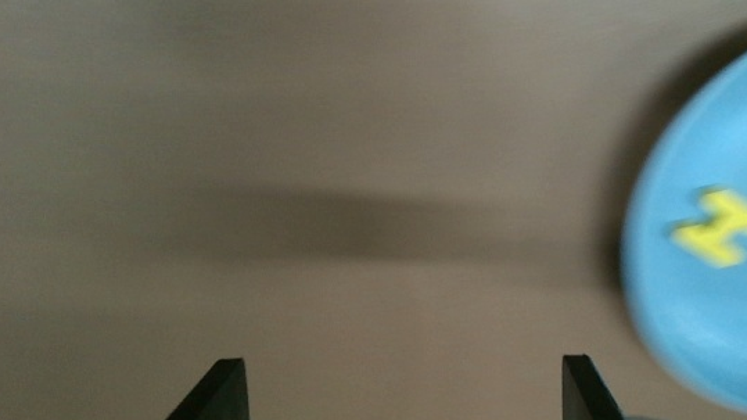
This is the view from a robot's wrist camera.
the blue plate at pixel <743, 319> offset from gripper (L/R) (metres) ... 0.163 to the right
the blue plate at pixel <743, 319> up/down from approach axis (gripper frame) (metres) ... 0.028 down
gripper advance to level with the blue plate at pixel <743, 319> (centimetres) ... 9.9
